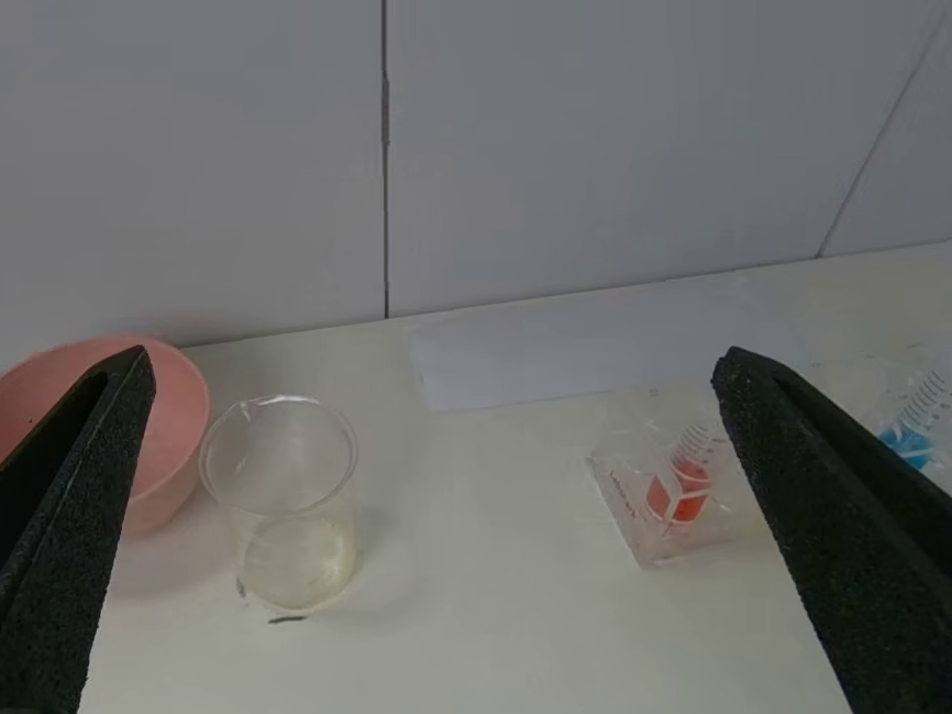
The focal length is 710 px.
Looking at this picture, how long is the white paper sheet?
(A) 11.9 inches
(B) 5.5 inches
A
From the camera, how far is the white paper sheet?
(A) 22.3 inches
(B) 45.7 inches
A
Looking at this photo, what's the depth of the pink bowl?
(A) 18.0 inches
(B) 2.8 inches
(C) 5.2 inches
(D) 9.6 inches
A
